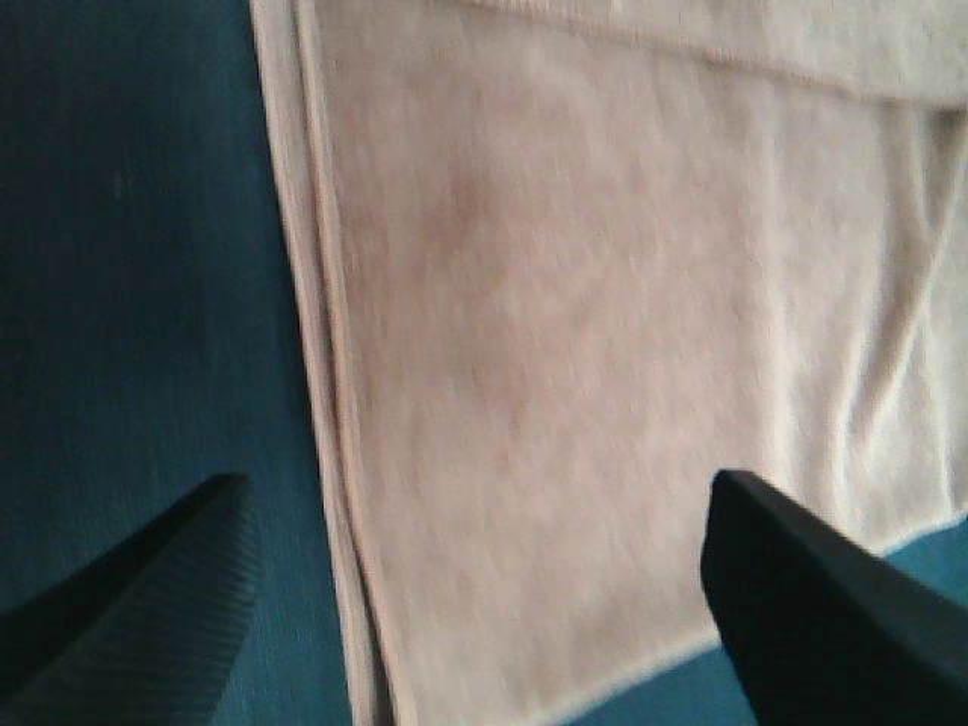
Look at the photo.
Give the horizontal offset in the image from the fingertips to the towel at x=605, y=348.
I'd say 3.9 cm to the right.
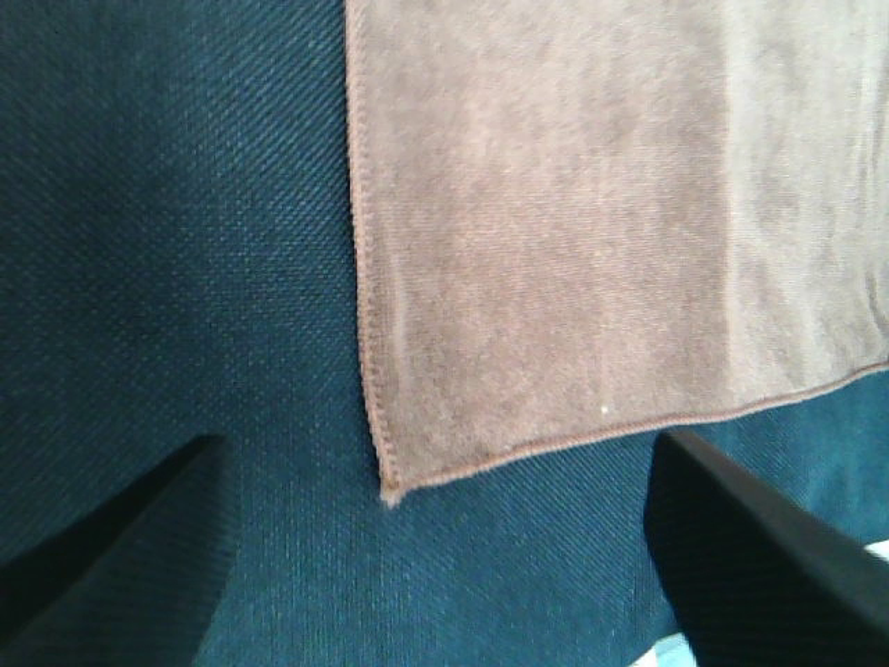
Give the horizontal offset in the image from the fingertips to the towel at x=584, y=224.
I'd say 4.9 cm to the right.
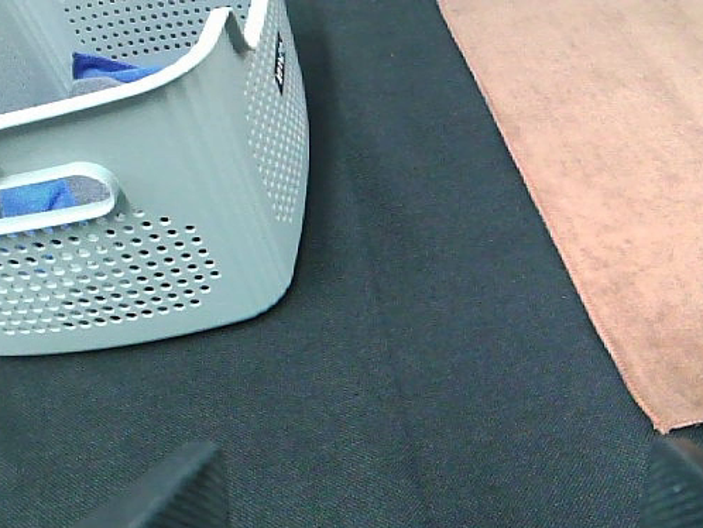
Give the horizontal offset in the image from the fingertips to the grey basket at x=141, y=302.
I'd say 17.5 cm to the left.
